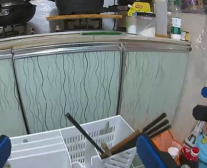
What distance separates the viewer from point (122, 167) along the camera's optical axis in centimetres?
29.3

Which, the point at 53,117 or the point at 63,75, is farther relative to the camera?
the point at 53,117

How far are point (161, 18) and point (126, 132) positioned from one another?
2.203ft

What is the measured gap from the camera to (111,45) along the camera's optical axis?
61.9cm

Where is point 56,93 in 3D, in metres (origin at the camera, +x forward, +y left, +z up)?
(0.622, 0.199, -0.040)

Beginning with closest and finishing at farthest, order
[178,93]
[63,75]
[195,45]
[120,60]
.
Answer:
[63,75]
[120,60]
[195,45]
[178,93]

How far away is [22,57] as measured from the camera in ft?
1.72

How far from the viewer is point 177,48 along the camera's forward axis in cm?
73.1

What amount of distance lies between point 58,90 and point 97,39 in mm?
267

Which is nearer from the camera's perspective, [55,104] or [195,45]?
[55,104]

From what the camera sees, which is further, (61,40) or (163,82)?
(163,82)

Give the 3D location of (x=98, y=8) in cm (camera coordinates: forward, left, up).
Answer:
(78.3, 0.9, 42.6)

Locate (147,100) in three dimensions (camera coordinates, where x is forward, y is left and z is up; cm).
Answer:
(77.3, -23.0, -8.1)

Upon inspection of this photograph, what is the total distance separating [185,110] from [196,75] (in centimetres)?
22.9

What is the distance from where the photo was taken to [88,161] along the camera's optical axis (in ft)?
1.10

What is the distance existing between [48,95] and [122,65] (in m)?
0.34

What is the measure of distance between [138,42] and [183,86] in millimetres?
434

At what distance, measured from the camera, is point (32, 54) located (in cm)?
53.3

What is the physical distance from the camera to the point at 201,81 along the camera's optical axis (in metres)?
0.72

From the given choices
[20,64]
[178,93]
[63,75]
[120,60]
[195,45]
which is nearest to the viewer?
[20,64]

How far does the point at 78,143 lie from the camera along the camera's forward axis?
31.0cm

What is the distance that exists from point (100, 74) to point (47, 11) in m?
0.71

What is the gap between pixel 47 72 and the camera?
0.58m
